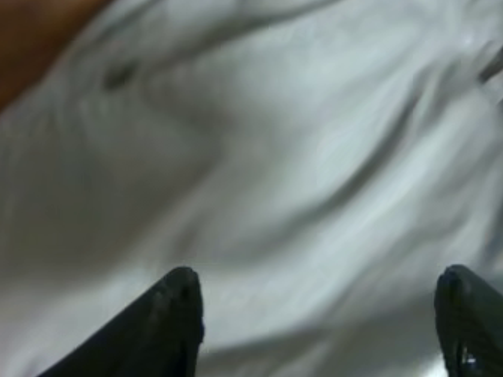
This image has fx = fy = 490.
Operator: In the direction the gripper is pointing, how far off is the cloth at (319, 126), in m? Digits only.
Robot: 0.114
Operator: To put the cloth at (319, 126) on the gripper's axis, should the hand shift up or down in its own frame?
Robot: down
